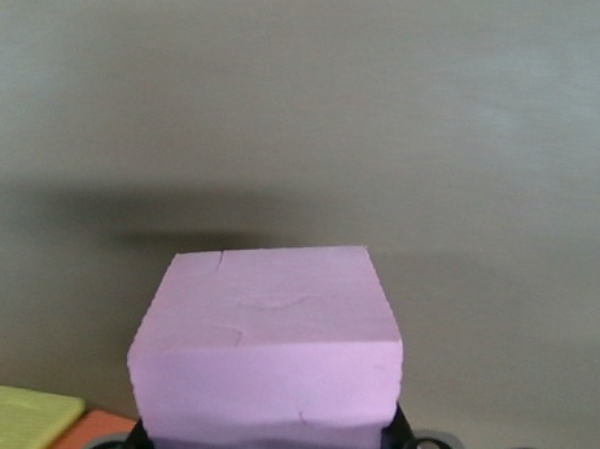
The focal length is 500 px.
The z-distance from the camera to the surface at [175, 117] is 10.8 inches.
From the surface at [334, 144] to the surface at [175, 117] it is 3.5 inches.
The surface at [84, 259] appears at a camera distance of 11.5 inches.
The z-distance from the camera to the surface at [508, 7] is 9.7 inches.
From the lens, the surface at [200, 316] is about 5.0 inches away.
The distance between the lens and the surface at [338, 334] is 4.6 inches.
